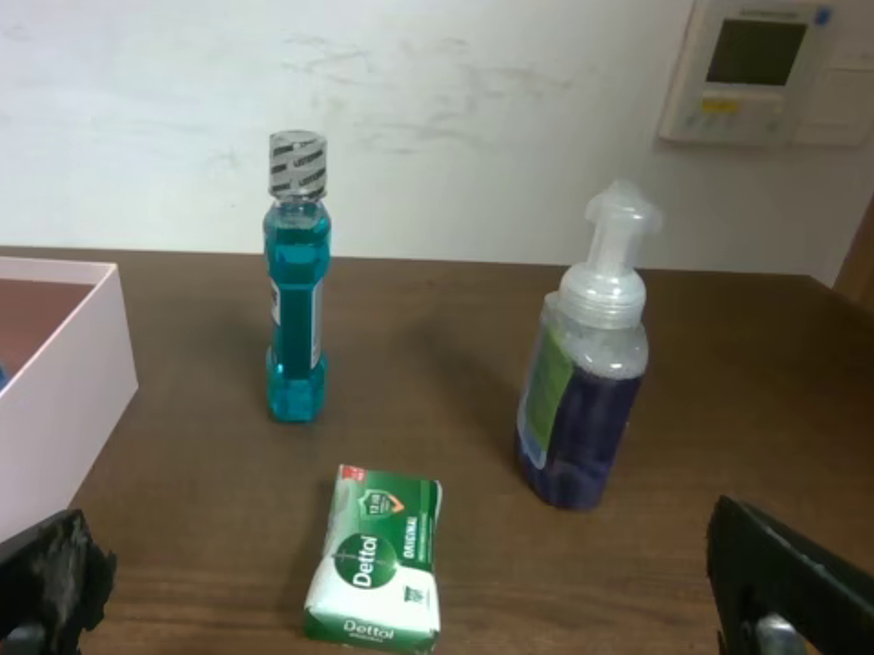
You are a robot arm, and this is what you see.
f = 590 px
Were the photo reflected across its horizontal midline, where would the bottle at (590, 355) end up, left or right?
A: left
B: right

B

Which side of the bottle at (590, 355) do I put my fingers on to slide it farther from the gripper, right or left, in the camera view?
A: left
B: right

A

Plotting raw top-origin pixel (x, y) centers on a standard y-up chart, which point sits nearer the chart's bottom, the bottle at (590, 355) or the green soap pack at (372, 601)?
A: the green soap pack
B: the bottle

B

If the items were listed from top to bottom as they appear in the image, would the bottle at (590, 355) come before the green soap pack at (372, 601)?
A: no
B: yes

B

